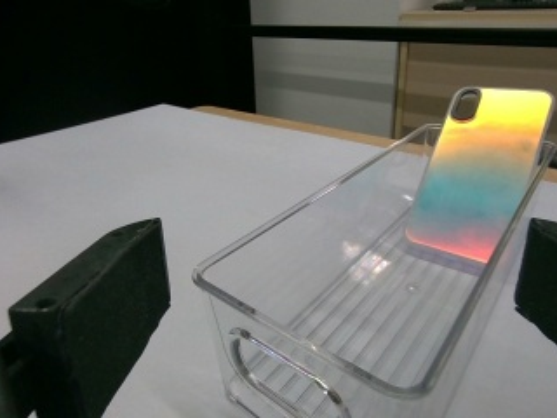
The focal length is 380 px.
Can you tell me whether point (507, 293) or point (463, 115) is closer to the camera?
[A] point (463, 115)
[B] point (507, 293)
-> [B]
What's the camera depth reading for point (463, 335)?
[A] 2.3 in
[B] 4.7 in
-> [B]
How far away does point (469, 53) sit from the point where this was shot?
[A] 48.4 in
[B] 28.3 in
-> [A]
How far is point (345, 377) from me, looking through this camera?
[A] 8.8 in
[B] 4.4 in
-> [B]
